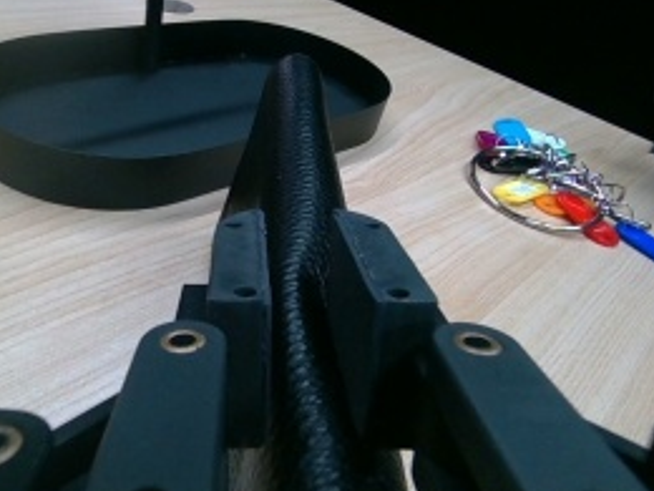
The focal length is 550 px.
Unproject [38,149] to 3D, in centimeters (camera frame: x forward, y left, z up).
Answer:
(22.8, 12.9, 4.3)

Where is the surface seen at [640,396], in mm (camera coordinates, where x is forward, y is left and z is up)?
(258, -133, -65)

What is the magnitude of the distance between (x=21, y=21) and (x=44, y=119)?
172mm

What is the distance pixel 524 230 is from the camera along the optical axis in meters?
0.349

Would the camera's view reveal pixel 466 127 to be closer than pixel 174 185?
No

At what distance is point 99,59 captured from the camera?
13.92 inches

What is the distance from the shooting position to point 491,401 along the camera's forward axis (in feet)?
0.211

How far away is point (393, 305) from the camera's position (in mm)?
77

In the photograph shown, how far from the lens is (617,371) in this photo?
10.56 inches

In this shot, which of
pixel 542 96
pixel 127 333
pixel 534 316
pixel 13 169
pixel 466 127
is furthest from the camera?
pixel 542 96

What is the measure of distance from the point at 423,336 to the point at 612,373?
0.222m

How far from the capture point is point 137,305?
21.1cm

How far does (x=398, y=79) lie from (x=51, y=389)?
0.427m

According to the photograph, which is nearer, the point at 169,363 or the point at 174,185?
the point at 169,363

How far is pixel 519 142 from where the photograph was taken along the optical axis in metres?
0.442

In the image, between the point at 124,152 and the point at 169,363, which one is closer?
the point at 169,363

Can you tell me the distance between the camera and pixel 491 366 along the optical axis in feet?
0.233

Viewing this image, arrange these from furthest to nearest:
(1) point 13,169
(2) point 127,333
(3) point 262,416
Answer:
1. (1) point 13,169
2. (2) point 127,333
3. (3) point 262,416

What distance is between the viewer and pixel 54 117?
304 millimetres

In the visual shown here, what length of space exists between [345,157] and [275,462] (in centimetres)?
29.8

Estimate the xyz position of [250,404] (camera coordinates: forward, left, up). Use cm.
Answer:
(7.9, 1.1, -2.3)

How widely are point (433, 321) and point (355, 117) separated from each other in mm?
291

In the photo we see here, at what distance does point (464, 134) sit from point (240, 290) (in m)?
0.396
